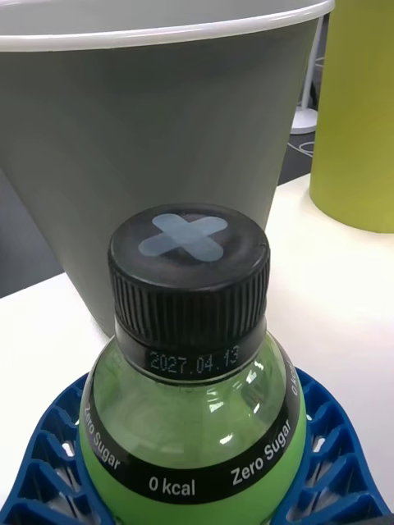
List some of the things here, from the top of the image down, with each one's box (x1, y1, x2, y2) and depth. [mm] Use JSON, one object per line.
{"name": "yellow-green cup", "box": [310, 0, 394, 233], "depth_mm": 354}
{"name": "gray paper cup", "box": [0, 0, 333, 335], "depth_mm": 119}
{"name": "white stand", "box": [291, 17, 323, 135], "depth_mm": 2328}
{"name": "white cable", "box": [299, 141, 315, 156], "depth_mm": 2220}

